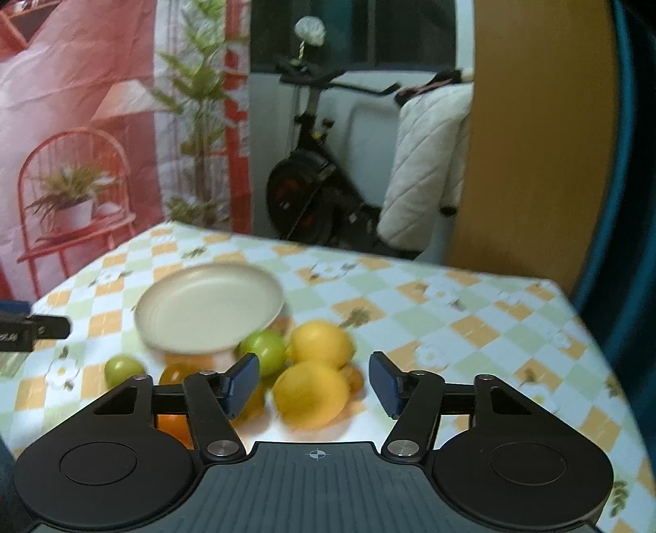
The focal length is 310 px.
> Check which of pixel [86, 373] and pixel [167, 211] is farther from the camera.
Pixel [167, 211].
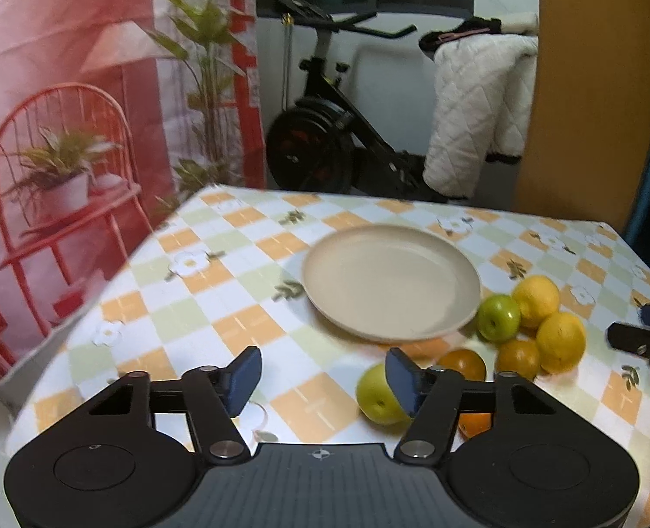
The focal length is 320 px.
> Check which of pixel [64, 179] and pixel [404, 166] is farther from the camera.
Pixel [404, 166].
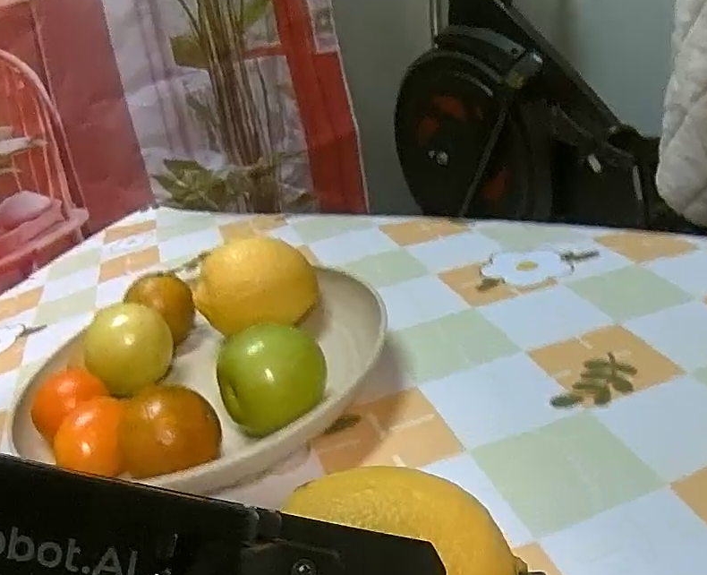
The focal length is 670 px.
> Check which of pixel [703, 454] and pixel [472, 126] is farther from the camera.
Pixel [472, 126].
